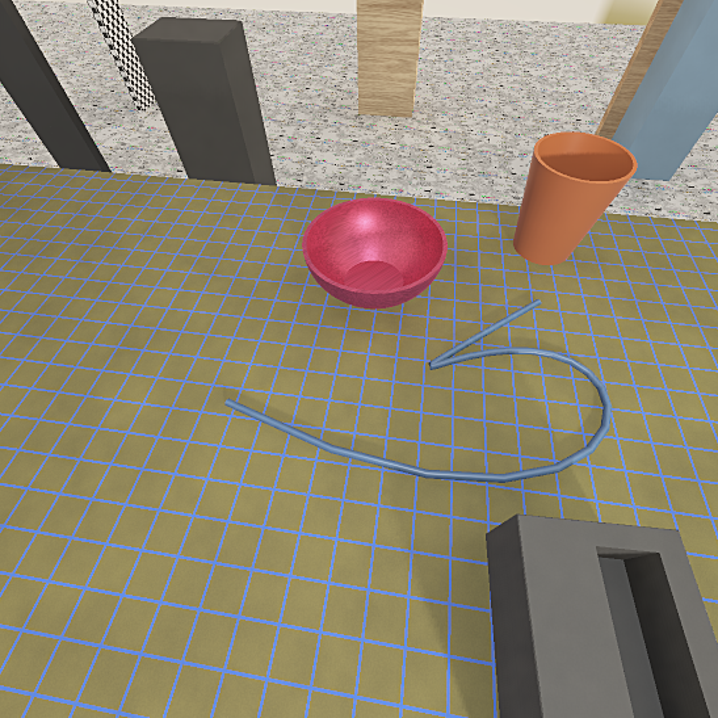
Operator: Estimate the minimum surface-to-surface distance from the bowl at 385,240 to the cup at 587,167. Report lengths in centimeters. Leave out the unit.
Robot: 8.7
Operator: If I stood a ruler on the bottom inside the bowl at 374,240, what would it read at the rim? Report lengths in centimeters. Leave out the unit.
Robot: 4.7
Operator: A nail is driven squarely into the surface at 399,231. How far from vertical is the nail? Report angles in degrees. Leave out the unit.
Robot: 58
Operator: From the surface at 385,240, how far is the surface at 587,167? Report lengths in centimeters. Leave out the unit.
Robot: 19.8
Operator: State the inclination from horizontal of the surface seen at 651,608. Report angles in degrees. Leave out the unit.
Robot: 90
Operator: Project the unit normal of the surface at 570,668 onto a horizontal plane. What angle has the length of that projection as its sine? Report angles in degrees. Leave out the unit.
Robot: 0
